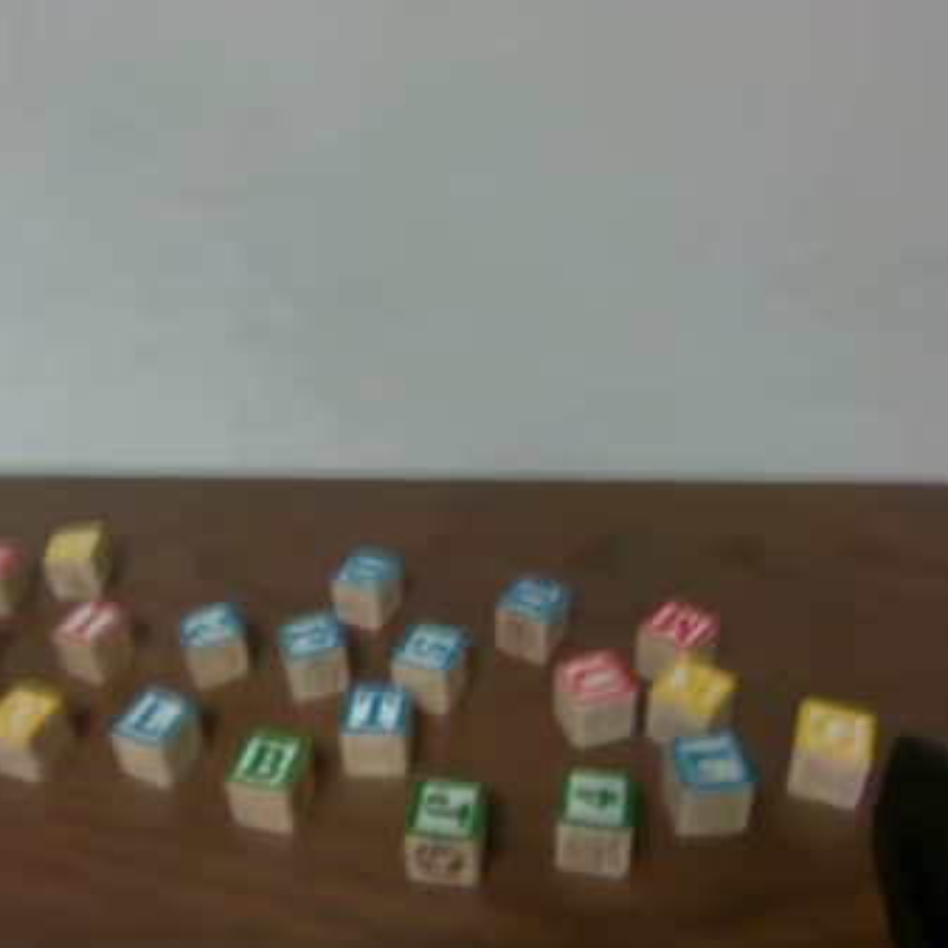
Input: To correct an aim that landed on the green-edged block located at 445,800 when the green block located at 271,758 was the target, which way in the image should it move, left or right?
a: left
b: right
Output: a: left
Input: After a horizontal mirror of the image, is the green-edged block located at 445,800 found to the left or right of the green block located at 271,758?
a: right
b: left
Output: b: left
